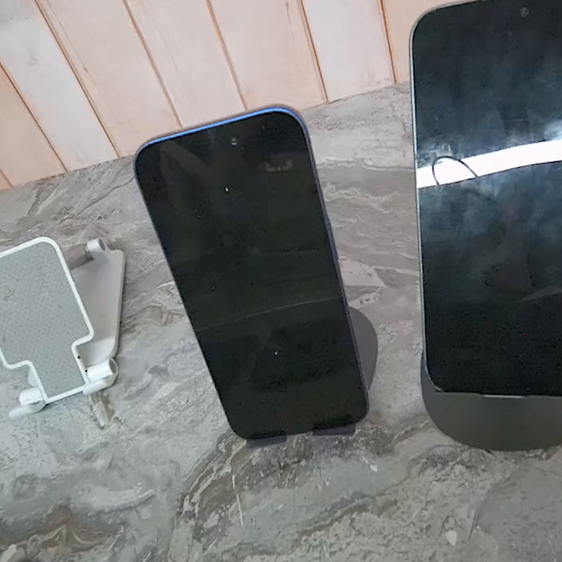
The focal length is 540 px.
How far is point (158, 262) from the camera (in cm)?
42.8
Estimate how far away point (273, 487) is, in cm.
27.5
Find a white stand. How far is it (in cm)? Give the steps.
Pixel: (48, 305)
Edges: (35, 239), (86, 393)
Apparent size = √((86 - 35)² + (393 - 239)²) = 162 px
Real size ≈ 9.9 cm
Depth = focal length × real size / apparent size = 540 × 9.9 / 162 = 33.0 cm
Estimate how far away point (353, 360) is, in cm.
24.7
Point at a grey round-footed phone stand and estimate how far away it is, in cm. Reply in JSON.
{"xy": [491, 422], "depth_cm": 26.3}
